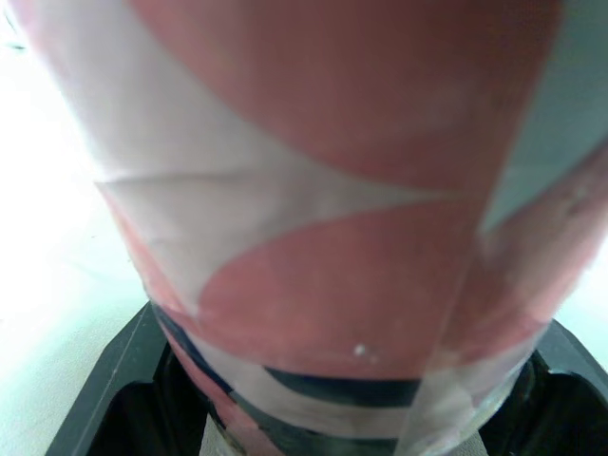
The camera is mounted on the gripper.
The real-world distance between the point at <50, 400> and the point at <268, 133> is approximately 0.08 meters.
The distance between the lens and the point at <398, 89> is 0.04 meters.
Out of the point at <76, 273> and the point at <245, 410>, closest to the camera is the point at <245, 410>.
Between the point at <268, 133> and the point at <50, 400>, the object deeper in the scene is the point at <50, 400>.
From the viewpoint of this photo, the point at <529, 392> is 0.06 meters away.
